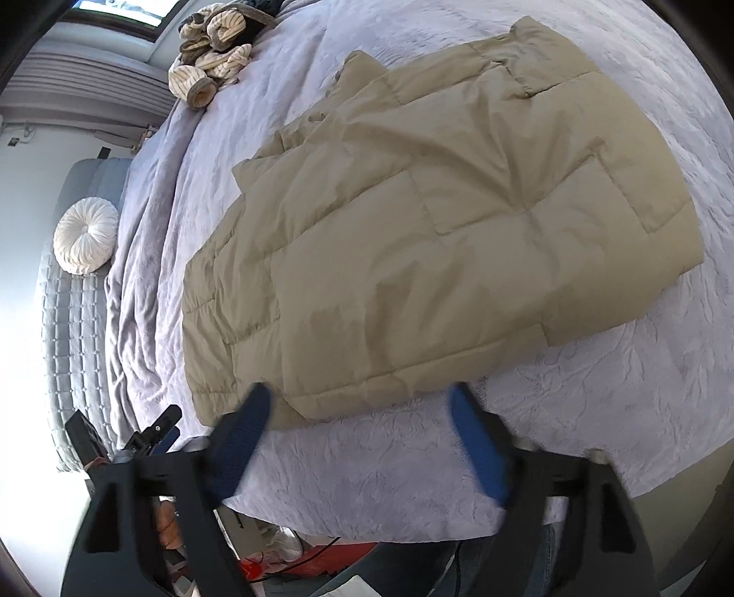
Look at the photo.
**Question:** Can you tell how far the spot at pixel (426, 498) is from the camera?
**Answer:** 208 mm

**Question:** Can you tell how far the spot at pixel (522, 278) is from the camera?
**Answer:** 118 mm

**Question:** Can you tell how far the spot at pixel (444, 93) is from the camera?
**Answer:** 142 mm

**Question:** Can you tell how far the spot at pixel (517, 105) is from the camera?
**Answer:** 113 mm

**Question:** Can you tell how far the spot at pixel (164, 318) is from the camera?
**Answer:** 590 mm

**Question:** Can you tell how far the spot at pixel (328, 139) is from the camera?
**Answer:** 193 mm

